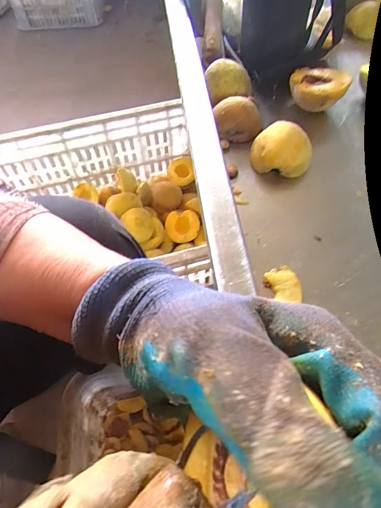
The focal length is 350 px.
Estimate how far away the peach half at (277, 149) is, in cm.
36.7
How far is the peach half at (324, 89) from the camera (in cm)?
42.2
